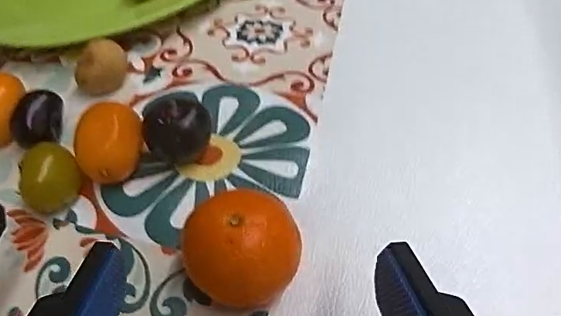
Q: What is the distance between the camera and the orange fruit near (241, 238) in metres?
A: ~0.141 m
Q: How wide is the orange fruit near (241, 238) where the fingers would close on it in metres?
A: ~0.038 m
